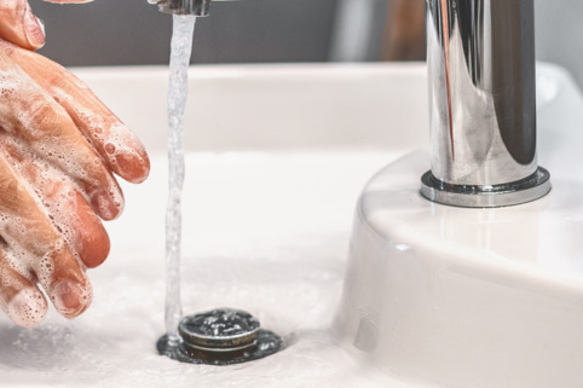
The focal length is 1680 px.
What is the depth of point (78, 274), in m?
0.702
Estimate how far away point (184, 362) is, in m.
0.739
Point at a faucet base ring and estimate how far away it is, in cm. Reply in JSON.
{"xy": [489, 192], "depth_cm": 72.9}
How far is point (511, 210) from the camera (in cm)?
72.1
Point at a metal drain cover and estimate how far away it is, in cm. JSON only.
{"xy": [219, 339], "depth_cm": 74.5}
